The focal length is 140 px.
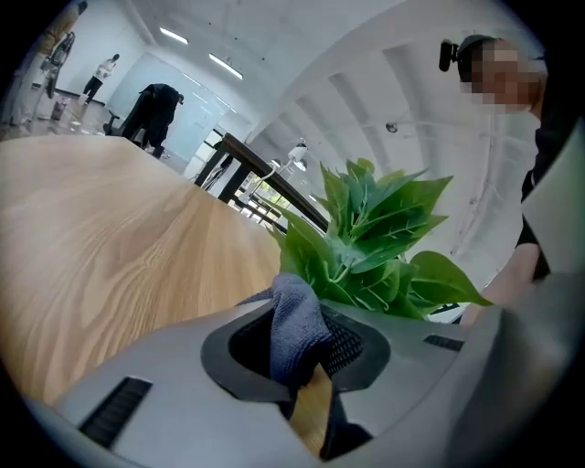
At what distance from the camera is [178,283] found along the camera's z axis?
0.14 metres

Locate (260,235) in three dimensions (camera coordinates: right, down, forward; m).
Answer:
(-0.125, 0.007, 0.541)

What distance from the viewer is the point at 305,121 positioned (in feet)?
12.10

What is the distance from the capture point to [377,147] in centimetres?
291.3

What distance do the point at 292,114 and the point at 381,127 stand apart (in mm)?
2886

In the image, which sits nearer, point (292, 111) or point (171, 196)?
point (171, 196)

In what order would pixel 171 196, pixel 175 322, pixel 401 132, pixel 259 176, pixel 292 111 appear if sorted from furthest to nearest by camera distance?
pixel 292 111, pixel 401 132, pixel 259 176, pixel 171 196, pixel 175 322

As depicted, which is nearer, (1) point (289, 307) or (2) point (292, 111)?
(1) point (289, 307)

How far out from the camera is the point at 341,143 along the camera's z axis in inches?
147.31

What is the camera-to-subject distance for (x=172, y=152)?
3.01 meters

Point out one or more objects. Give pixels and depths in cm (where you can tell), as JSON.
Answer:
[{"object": "plant", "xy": [375, 246]}, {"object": "grey-blue cloth", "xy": [294, 319], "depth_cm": 8.0}]

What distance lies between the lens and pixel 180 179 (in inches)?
15.95

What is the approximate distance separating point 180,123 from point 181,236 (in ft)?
16.53

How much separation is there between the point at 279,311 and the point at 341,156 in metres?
5.32

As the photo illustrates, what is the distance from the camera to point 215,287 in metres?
0.19

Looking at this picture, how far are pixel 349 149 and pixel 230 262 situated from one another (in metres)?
4.78

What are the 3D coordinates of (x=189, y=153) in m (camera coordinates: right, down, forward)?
(-3.164, -2.506, 3.370)

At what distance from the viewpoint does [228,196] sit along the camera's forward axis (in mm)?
664
